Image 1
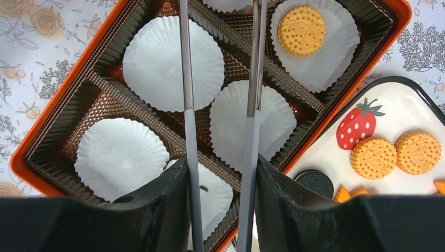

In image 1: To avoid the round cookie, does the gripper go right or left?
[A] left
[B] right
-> A
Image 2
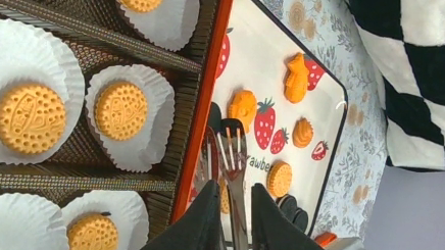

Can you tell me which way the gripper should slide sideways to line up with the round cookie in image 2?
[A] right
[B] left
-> B
